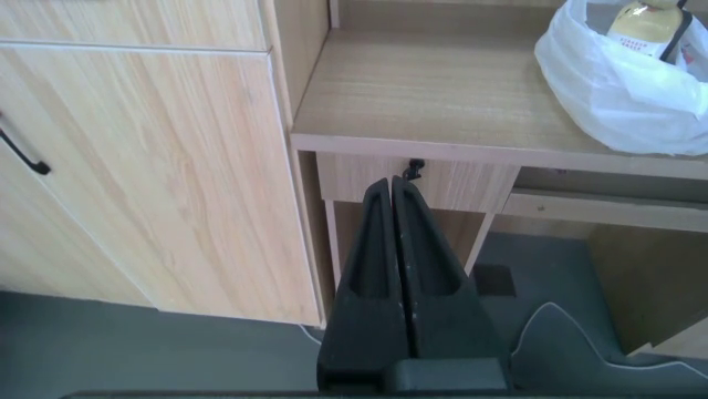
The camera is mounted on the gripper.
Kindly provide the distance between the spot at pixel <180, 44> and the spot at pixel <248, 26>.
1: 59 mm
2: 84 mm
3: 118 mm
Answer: 2: 84 mm
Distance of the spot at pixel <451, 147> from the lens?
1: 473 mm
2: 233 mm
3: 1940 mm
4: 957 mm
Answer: 1: 473 mm
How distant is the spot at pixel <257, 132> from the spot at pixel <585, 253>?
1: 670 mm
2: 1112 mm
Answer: 2: 1112 mm
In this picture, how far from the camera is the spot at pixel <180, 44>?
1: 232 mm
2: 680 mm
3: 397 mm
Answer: 3: 397 mm
